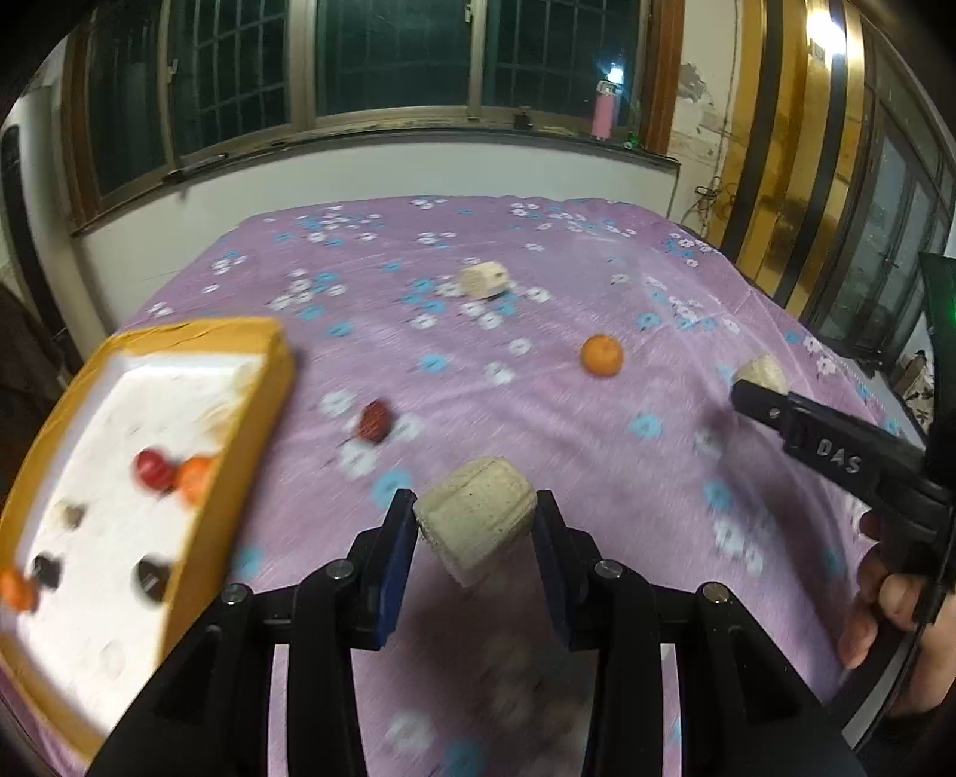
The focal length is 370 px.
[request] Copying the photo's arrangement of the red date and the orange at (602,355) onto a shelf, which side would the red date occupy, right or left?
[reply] Left.
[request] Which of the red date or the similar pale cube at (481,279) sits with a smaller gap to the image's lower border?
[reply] The red date.
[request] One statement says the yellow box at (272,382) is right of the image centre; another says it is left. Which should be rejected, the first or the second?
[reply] The first.
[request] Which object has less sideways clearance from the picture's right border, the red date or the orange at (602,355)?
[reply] The orange.
